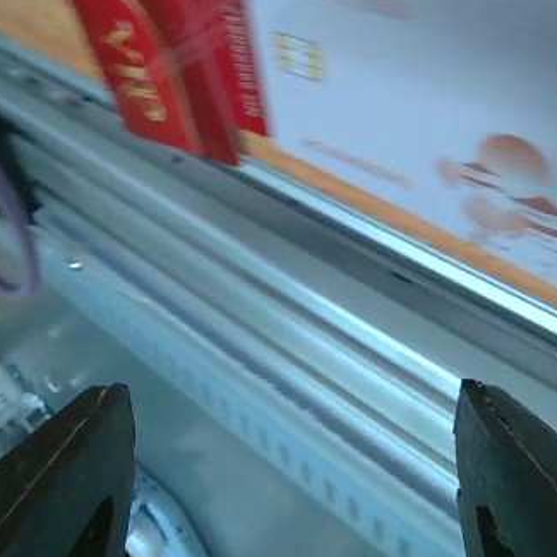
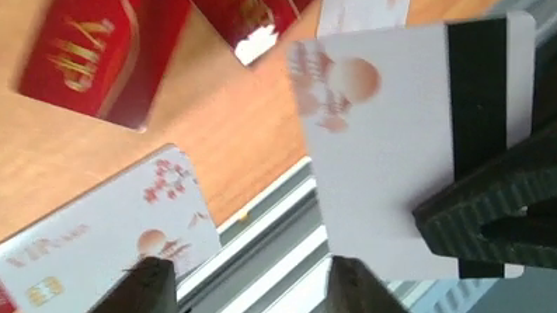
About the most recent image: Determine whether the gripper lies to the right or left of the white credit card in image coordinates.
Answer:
right
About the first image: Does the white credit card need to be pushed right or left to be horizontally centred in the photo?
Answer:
left
